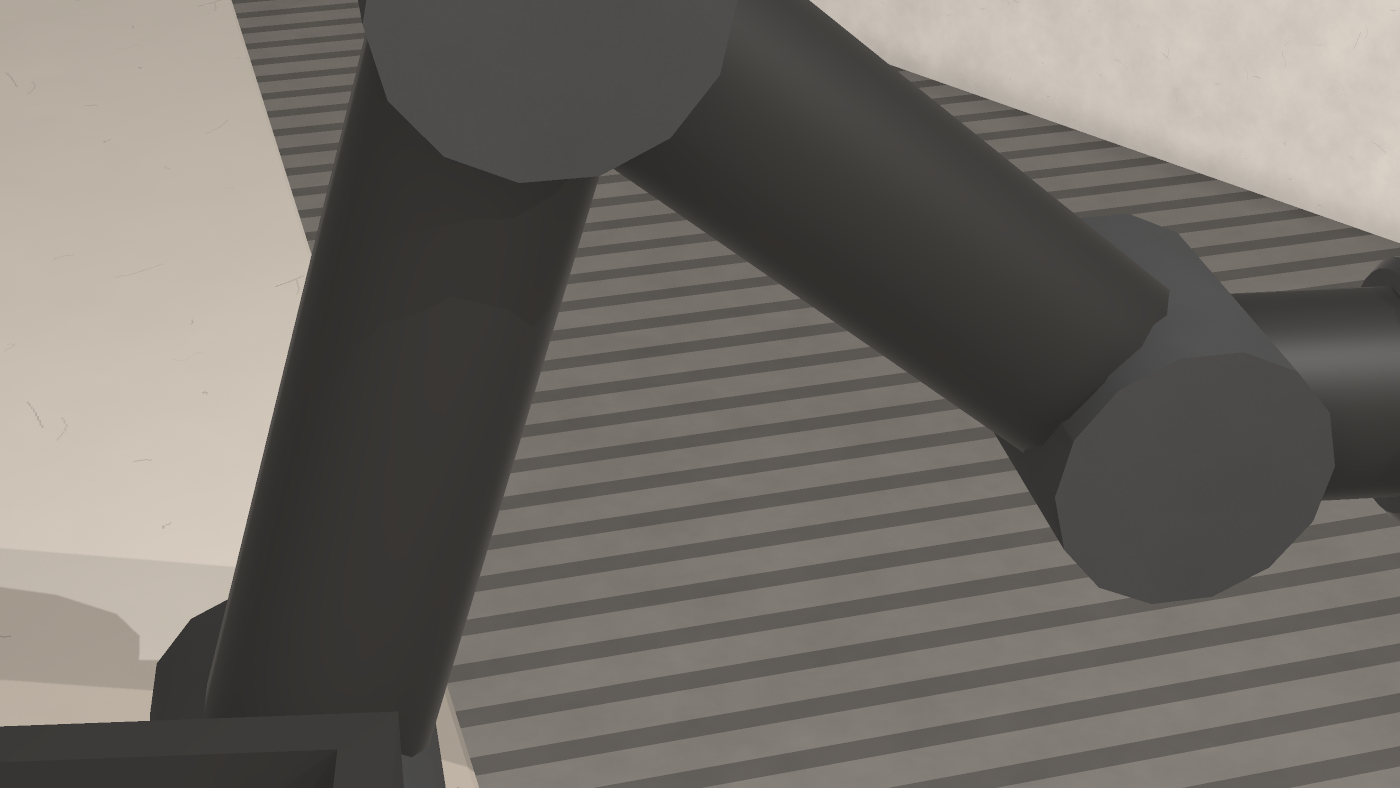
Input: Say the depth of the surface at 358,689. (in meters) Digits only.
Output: 0.556
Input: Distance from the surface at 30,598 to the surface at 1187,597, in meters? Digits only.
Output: 0.439
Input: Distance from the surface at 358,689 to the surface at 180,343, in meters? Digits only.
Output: 0.486
